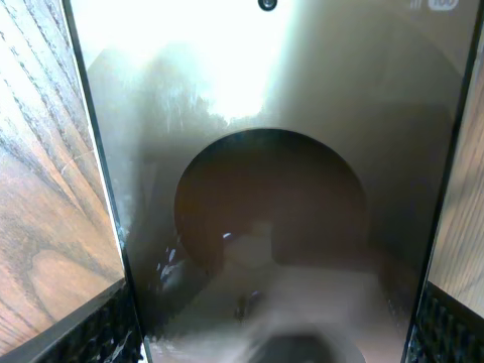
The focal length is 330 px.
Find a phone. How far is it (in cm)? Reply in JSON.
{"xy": [275, 106], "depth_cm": 7.2}
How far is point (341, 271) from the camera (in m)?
0.087
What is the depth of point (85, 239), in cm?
20.2
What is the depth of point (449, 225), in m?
0.286
